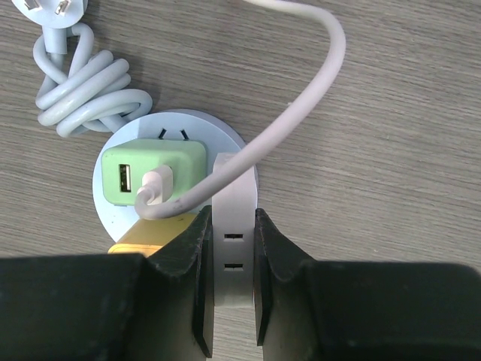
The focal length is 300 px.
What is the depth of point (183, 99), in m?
0.19
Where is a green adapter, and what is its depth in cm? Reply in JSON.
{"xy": [154, 161], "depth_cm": 12.1}
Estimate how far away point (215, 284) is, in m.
0.12
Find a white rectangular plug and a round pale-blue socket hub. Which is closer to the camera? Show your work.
White rectangular plug: pixel (234, 188), depth ≈ 11.0 cm
Round pale-blue socket hub: pixel (202, 128), depth ≈ 16.0 cm
Depths: 11.0 < 16.0
Closer to the camera: white rectangular plug
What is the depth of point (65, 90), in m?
0.15
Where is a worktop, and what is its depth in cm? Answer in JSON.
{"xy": [391, 113], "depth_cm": 18.3}
